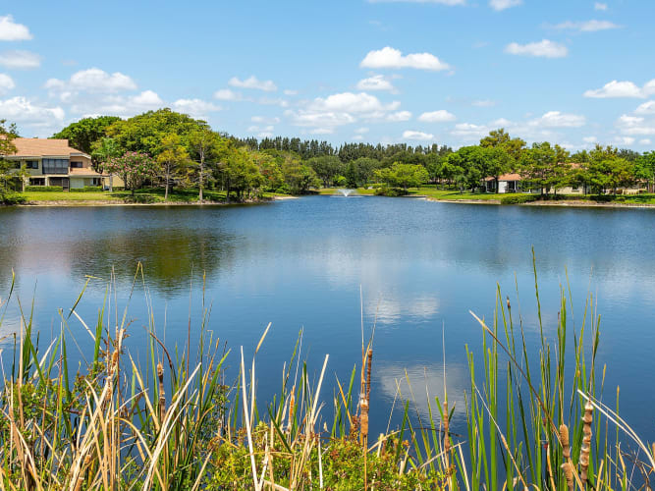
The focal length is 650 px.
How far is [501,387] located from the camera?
620 cm

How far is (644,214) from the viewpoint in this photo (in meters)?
37.5

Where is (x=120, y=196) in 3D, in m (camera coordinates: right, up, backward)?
(-14.29, 3.36, -45.62)

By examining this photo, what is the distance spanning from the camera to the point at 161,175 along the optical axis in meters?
46.7

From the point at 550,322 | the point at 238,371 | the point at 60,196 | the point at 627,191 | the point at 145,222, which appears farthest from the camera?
the point at 627,191

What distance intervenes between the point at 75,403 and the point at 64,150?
2130 inches

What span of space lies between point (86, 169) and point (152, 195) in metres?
9.99

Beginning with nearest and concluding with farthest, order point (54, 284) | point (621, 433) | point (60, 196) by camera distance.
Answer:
point (621, 433), point (54, 284), point (60, 196)

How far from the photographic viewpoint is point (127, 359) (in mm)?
6894

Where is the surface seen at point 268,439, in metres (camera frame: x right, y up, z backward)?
(-0.18, -0.61, -2.05)

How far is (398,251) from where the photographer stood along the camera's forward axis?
61.0 ft

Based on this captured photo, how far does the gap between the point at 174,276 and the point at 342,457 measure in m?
11.9

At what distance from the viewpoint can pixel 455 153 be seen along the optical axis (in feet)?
241

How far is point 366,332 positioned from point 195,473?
6427 mm

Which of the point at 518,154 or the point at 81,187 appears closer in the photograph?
the point at 81,187

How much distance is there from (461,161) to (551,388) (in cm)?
6794

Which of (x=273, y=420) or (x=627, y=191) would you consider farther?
(x=627, y=191)

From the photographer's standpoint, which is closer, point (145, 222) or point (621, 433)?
point (621, 433)

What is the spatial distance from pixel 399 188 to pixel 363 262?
64301mm

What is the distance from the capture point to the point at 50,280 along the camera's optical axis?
12.9 meters

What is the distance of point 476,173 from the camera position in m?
66.1

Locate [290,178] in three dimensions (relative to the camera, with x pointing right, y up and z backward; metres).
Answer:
(-4.28, 7.78, -75.41)

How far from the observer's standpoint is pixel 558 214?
126 feet
